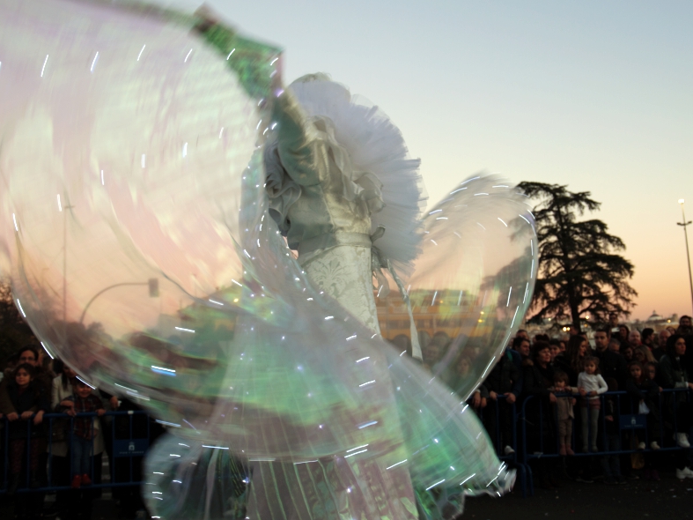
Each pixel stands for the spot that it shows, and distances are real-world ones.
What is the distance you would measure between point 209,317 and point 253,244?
280mm

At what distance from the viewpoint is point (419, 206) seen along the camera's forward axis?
322 cm

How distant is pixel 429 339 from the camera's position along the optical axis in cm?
322

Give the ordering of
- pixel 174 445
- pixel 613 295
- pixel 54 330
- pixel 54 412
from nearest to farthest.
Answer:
pixel 54 330 → pixel 174 445 → pixel 54 412 → pixel 613 295

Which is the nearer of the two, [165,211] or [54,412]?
[165,211]

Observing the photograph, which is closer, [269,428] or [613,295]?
[269,428]

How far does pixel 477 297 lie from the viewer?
337cm

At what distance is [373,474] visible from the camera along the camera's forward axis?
227 cm

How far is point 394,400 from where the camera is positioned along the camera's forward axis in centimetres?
224

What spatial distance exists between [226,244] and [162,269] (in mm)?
218

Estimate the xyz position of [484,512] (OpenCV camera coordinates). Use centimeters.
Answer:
(121, 220, 609)

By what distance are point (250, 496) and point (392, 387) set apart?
60 cm

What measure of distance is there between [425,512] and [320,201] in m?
1.21

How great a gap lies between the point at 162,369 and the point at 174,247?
37cm

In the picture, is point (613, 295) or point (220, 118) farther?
point (613, 295)

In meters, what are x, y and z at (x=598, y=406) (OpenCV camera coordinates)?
(2.71, 1.58, 7.40)

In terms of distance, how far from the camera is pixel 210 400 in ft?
7.09

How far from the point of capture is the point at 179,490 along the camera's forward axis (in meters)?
2.54

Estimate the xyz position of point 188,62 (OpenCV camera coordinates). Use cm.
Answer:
(-48, -60, 218)

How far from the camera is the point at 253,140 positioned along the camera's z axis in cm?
235

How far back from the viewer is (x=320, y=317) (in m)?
2.21

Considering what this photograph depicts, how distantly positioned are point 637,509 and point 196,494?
4.69 meters

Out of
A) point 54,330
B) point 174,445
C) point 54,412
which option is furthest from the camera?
point 54,412
